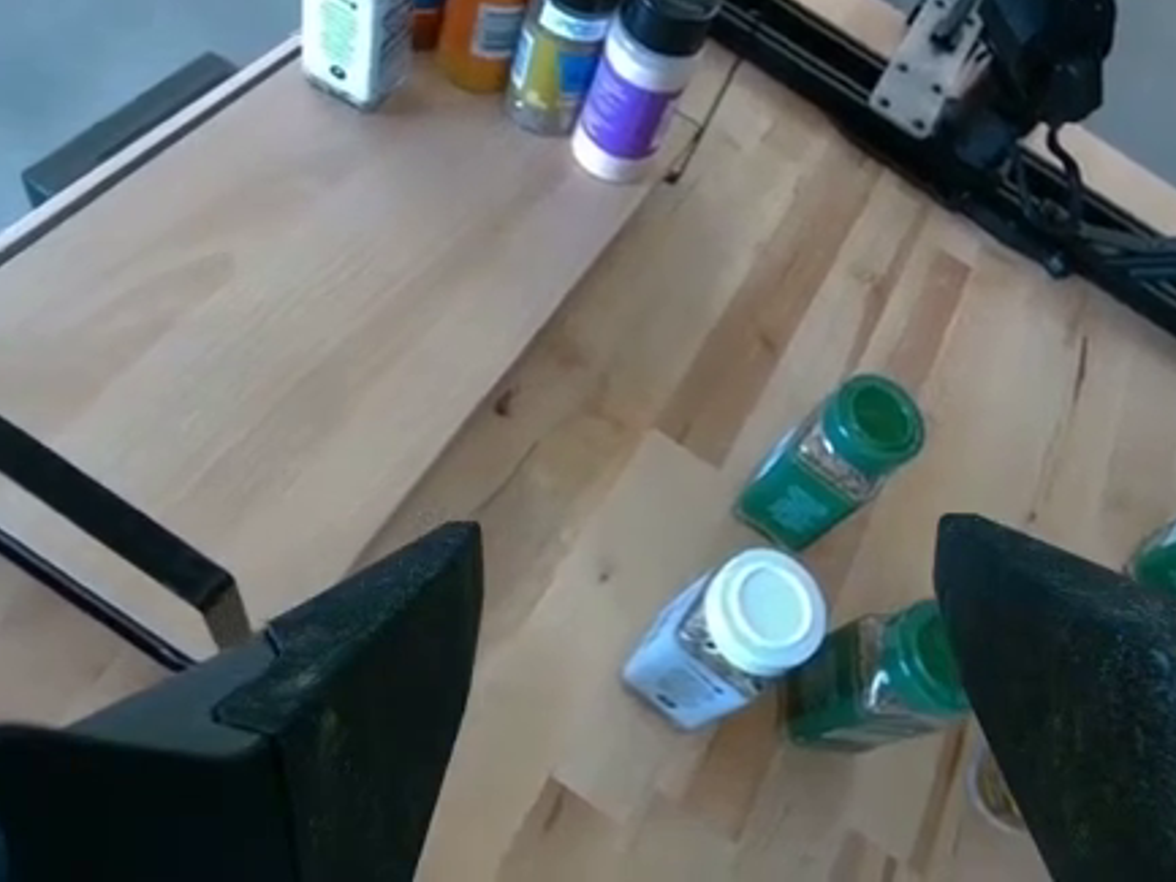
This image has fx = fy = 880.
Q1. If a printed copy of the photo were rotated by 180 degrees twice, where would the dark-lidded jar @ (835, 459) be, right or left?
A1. Right

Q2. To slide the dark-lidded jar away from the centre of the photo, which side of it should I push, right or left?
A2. Left

